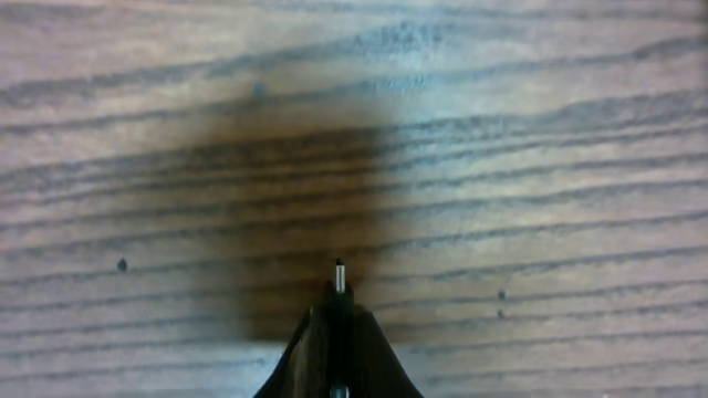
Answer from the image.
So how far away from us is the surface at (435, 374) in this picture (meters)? The depth is 0.104 meters.
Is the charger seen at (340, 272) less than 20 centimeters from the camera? Yes.
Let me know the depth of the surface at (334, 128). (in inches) Depth: 3.7 inches.
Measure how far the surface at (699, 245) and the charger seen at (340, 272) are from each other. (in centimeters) Somewhere around 10.4 centimeters.
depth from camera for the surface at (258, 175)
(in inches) The depth is 3.8 inches.
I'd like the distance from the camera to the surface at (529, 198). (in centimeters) Its depth is about 9.9 centimeters.
